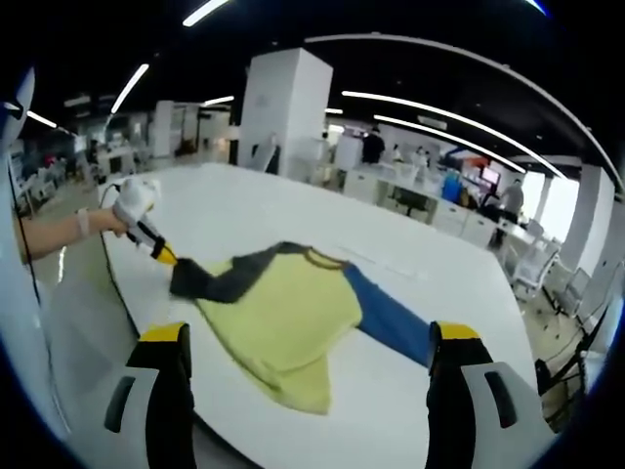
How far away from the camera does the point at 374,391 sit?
248 mm

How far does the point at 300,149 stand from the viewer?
3.058m

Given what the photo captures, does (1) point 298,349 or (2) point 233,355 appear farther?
(1) point 298,349

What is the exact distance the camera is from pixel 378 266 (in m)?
0.584

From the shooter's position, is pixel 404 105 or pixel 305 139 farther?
pixel 404 105

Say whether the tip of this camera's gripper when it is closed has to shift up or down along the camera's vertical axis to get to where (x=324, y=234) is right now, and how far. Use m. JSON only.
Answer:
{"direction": "up", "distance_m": 0.061}

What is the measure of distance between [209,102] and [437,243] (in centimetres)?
685.1

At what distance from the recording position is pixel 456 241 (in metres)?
0.874

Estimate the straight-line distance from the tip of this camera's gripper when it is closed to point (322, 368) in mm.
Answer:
216

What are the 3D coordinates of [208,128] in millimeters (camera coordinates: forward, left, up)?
(5303, 3127, 3338)

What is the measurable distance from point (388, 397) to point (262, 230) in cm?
58.9

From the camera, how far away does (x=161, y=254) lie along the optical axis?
34.2 centimetres

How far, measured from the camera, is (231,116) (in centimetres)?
309.3

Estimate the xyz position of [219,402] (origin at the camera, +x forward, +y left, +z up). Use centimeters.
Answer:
(19.9, 12.5, -23.2)

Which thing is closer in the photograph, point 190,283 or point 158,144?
point 190,283

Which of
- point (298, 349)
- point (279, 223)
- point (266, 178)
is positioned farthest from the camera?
point (266, 178)

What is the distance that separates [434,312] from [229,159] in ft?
13.075

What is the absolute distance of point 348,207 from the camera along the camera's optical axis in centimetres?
103.4

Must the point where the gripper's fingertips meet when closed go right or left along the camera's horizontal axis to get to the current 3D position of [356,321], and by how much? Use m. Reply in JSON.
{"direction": "right", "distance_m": 0.082}

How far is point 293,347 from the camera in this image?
1.011ft

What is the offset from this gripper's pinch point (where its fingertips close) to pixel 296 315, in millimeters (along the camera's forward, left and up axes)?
(251, 36, -97)

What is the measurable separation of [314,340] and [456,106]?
5.292 m

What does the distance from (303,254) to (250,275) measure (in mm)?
173

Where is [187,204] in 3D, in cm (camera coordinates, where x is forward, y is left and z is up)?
(77.4, 52.2, 13.3)

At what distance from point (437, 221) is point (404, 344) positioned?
2168 millimetres

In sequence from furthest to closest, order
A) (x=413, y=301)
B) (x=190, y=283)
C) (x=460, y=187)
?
(x=460, y=187) > (x=413, y=301) > (x=190, y=283)

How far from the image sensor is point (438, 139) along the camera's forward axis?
5.130m
